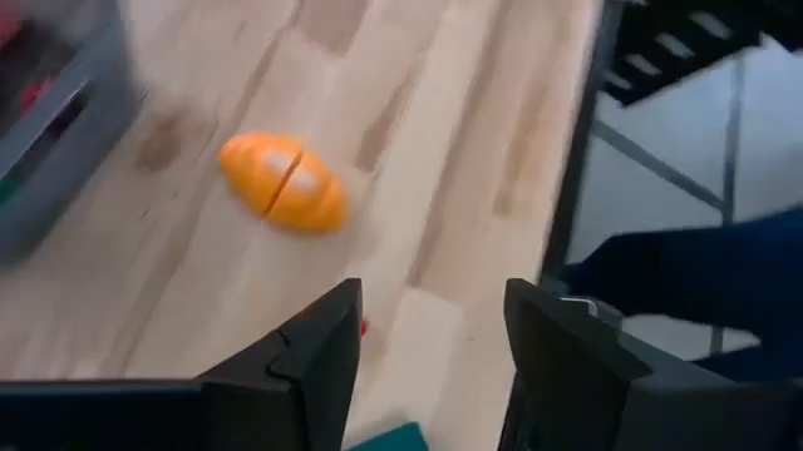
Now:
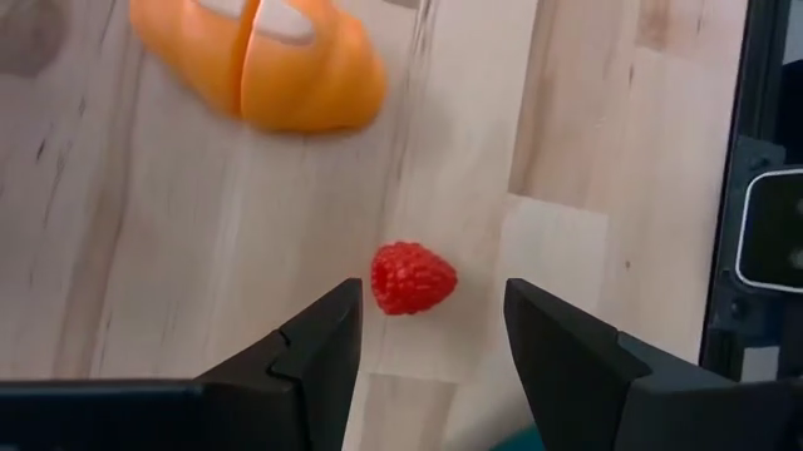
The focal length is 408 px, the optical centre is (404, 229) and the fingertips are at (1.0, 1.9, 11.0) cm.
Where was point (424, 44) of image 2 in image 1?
[372, 195]
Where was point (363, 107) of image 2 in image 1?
[334, 225]
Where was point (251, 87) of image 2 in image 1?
[281, 203]
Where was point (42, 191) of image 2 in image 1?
[138, 237]
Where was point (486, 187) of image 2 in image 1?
[393, 279]
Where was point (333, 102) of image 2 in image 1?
[320, 218]
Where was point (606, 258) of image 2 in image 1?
[457, 334]
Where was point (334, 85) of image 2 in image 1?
[323, 212]
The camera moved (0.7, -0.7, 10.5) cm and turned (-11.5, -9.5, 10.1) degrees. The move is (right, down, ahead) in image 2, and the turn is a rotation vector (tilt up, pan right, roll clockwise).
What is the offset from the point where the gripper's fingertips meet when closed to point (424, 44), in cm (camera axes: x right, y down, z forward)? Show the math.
Same point in image 1: (372, 195)
Lens distortion: small
Without the rotation = (372, 195) rotated by (11.5, 9.5, -10.1) degrees = (427, 111)
Shift in y = 111 − 44 = 67 px
Pixels from centre = 111 − 229 = -118 px
Depth = (focal length × move down − pixels from centre × move ahead) ÷ shift = (408 × (-0.7) − (-118) × 10.5) ÷ 67 = (-285.6 − (-1239)) ÷ 67 = 953.4 ÷ 67 = 14.2 cm
Right of the camera = (x − centre x) × depth ÷ focal length = (424 − 404) × 14.2 ÷ 408 = 0.7 cm
Down from the camera = (y − centre y) × depth ÷ focal length = (44 − 229) × 14.2 ÷ 408 = -6.4 cm
Offset = (right, down, depth) − fingertips = (0.7, -6.4, 14.2) − (1.0, 1.9, 11.0) = (-0.3, -8.3, 3.2) cm
Between the fingers? no
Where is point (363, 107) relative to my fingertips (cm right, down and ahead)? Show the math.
Same point in image 1: (334, 225)
Lens distortion: small
Without the rotation = (334, 225) rotated by (11.5, 9.5, -10.1) degrees = (395, 149)
Shift in y = 149 − 107 = 42 px
Pixels from centre = 149 − 229 = -80 px
Depth = (focal length × move down − pixels from centre × move ahead) ÷ shift = (408 × (-0.7) − (-80) × 10.5) ÷ 42 = (-285.6 − (-840)) ÷ 42 = 554.4 ÷ 42 = 13.2 cm
Right of the camera = (x − centre x) × depth ÷ focal length = (363 − 404) × 13.2 ÷ 408 = -1.3 cm
Down from the camera = (y − centre y) × depth ÷ focal length = (107 − 229) × 13.2 ÷ 408 = -3.9 cm
Offset = (right, down, depth) − fingertips = (-1.3, -3.9, 13.2) − (1.0, 1.9, 11.0) = (-2.3, -5.8, 2.2) cm
Between the fingers? no
